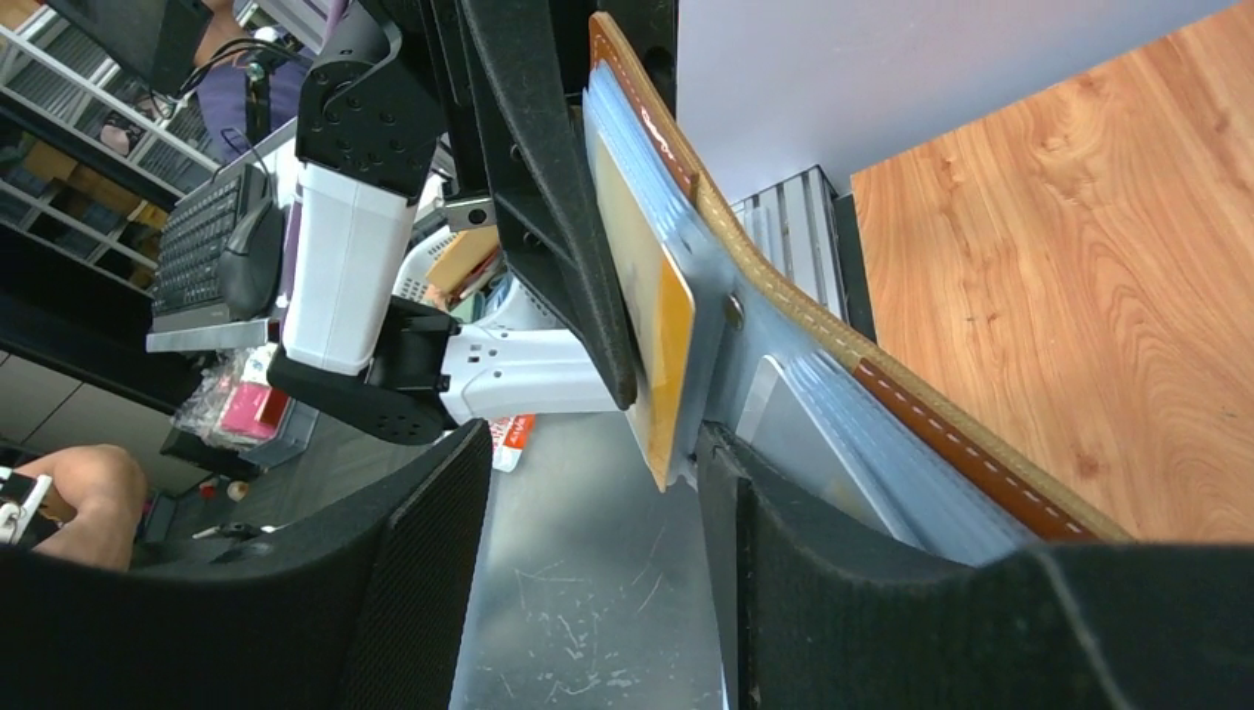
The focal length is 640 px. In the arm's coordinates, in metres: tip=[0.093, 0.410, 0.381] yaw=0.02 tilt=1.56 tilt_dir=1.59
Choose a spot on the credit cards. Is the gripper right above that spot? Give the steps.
Credit cards: pixel (651, 296)
Where the gripper would land: (647, 472)
Offset right in the picture ≈ 0.029 m
Offset up in the picture ≈ 0.013 m
Picture right, in the arm's axes = (cos(yaw), sin(yaw)) = (cos(0.02), sin(0.02)) = (1.000, 0.020)
Picture up, in the arm's axes = (-sin(yaw), cos(yaw)) = (-0.020, 1.000)
Move = offset right · picture right + offset up · picture up = 0.029 · (1.000, 0.020) + 0.013 · (-0.020, 1.000) = (0.029, 0.014) m
New position = tip + move = (0.093, 0.410) + (0.029, 0.014) = (0.122, 0.424) m
Distance to move = √(0.029² + 0.014²) = 0.032 m
Lined up (within 0.02 m)? 0.032 ≥ 0.02, so no
